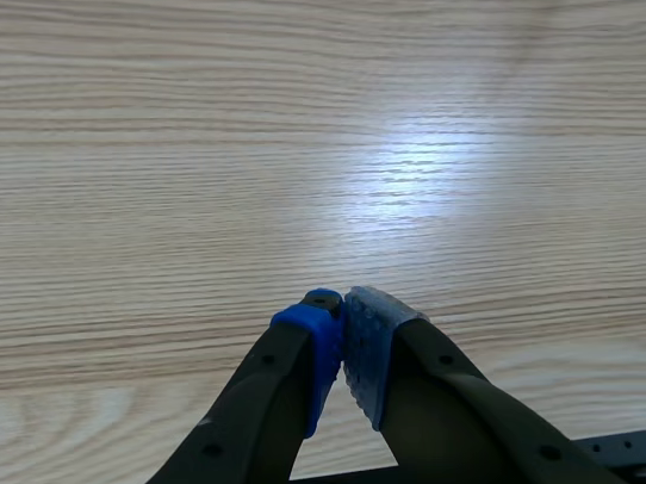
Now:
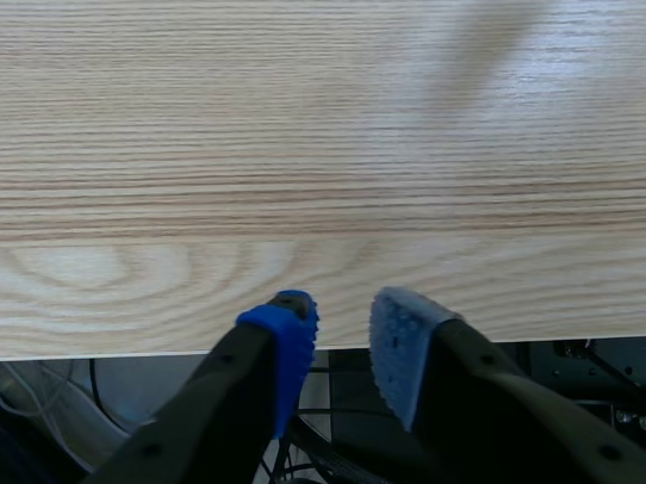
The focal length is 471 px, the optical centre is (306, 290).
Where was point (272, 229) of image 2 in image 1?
[111, 375]
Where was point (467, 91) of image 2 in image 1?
[299, 234]
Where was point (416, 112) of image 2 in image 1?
[252, 255]
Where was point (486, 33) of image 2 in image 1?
[314, 183]
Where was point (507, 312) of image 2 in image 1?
[346, 442]
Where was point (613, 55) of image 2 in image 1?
[425, 198]
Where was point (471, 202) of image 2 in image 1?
hidden
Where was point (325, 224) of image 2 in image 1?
[165, 367]
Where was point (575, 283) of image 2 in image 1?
hidden
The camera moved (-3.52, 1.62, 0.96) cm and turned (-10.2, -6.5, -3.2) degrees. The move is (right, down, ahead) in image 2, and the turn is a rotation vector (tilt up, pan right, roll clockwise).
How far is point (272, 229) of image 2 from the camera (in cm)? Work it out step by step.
Same point in image 1: (111, 375)
Lens distortion: small
Corrected for the turn = (111, 375) rotated by (10.2, 6.5, 3.2) degrees = (171, 280)
Shift in x = 171 − 272 = -101 px
Pixels from centre = 171 − 306 = -135 px
Depth = (focal length × move right − pixels from centre × move ahead) / shift = (471 × (-3.52) − (-135) × 0.96) / (-101) = (-1657.92 − (-129.6)) / (-101) = -1528.32 / (-101) = 15.1 cm
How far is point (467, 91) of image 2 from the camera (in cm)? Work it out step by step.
Same point in image 1: (299, 234)
Lens distortion: small
Corrected for the turn = (299, 234) rotated by (10.2, 6.5, 3.2) degrees = (359, 147)
Shift in x = 359 − 467 = -108 px
Pixels from centre = 359 − 306 = 53 px
Depth = (focal length × move right − pixels from centre × move ahead) / shift = (471 × (-3.52) − 53 × 0.96) / (-108) = (-1657.92 − 50.88) / (-108) = -1708.8 / (-108) = 15.8 cm
